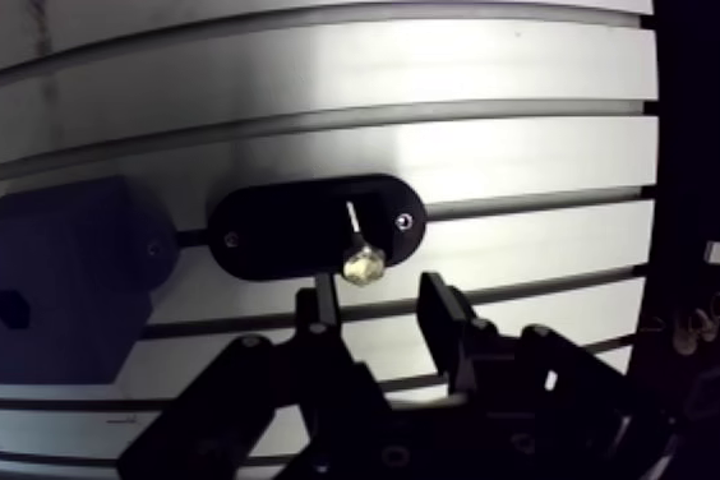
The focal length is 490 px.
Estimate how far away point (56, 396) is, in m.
0.272
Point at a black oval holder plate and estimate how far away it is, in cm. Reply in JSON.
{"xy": [278, 234], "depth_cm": 22.5}
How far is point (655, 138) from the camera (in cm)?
22.0
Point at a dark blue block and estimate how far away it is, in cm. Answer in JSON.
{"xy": [55, 259], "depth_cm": 16.9}
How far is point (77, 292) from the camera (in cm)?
17.4
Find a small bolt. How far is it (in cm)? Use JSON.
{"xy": [404, 220], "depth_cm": 22.6}
